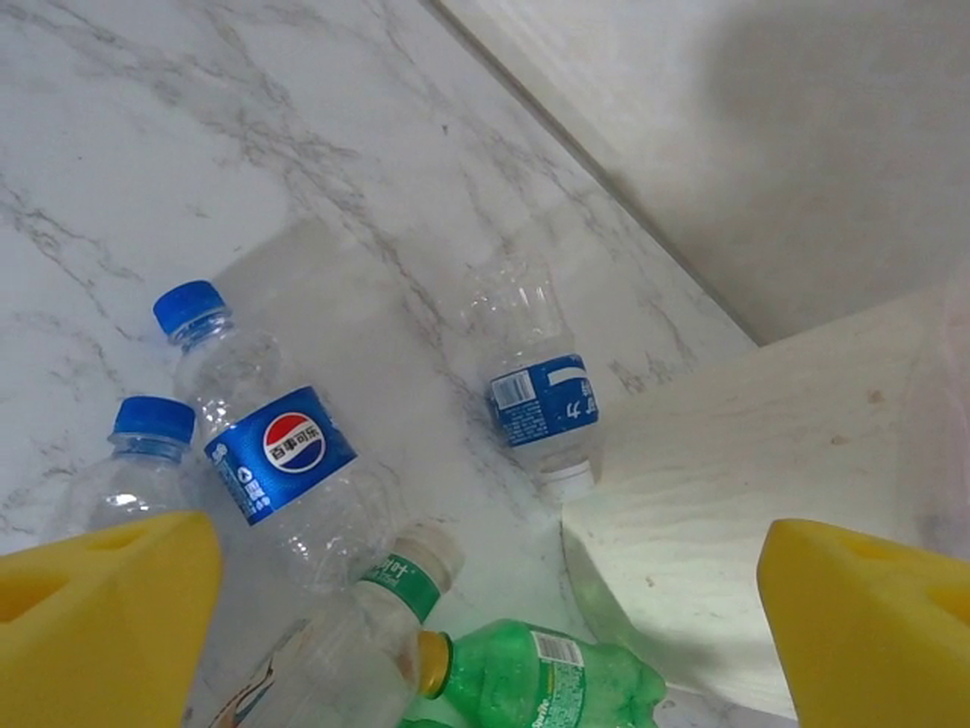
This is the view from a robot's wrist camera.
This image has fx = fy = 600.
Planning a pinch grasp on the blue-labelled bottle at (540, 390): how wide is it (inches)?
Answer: The blue-labelled bottle at (540, 390): about 2.5 inches.
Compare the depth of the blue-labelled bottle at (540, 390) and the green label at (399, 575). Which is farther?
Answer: The blue-labelled bottle is the more distant one.
